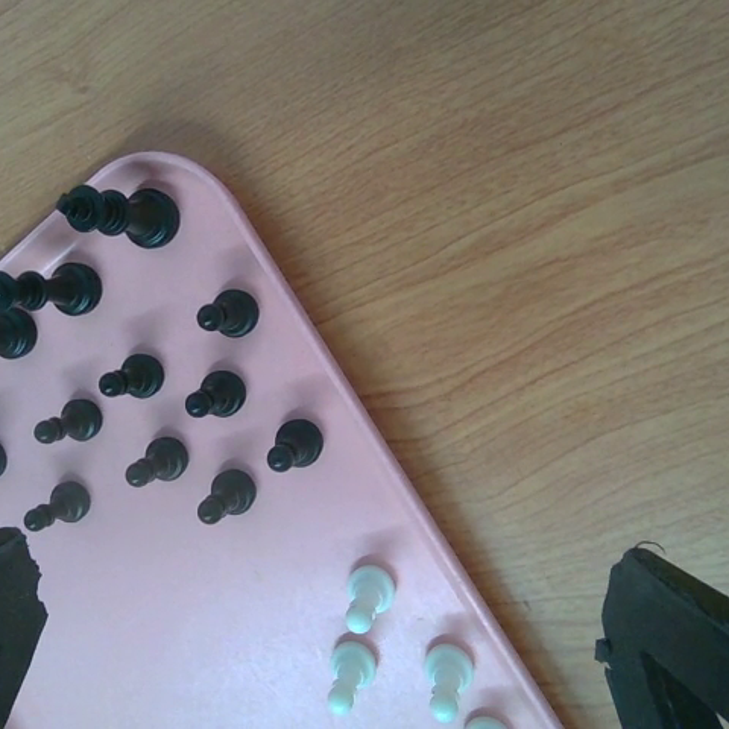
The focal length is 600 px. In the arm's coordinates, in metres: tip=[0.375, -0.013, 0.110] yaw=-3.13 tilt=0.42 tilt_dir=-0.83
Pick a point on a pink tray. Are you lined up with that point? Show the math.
Pink tray: pixel (186, 623)
Spot straight below the gripper: (416, 428)
Error right in the picture ≈ -0.084 m
Error up in the picture ≈ -0.081 m
Picture right, in the arm's axes = (cos(yaw), sin(yaw)) = (cos(-3.13), sin(-3.13)) = (-1.000, -0.012)
Picture up, in the arm's axes = (-sin(yaw), cos(yaw)) = (0.012, -1.000)
Move = error right * picture right + error up * picture up = -0.084 * (-1.000, -0.012) + (-0.081) * (0.012, -1.000) = (0.083, 0.082) m
New position = tip + move = (0.375, -0.013) + (0.083, 0.082) = (0.458, 0.069) m
Distance to move = sqrt(0.083^2 + 0.082^2) = 0.117 m
Lined up (within 0.02 m)? 0.117 >= 0.02, so no
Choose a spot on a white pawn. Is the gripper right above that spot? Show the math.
White pawn: pixel (371, 583)
Spot straight below the gripper: (416, 428)
Error right in the picture ≈ -0.012 m
Error up in the picture ≈ -0.051 m
Picture right, in the arm's axes = (cos(yaw), sin(yaw)) = (cos(-3.13), sin(-3.13)) = (-1.000, -0.012)
Picture up, in the arm's axes = (-sin(yaw), cos(yaw)) = (0.012, -1.000)
Move = error right * picture right + error up * picture up = -0.012 * (-1.000, -0.012) + (-0.051) * (0.012, -1.000) = (0.011, 0.051) m
New position = tip + move = (0.375, -0.013) + (0.011, 0.051) = (0.386, 0.038) m
Distance to move = sqrt(0.011^2 + 0.051^2) = 0.052 m
Lined up (within 0.02 m)? 0.052 >= 0.02, so no
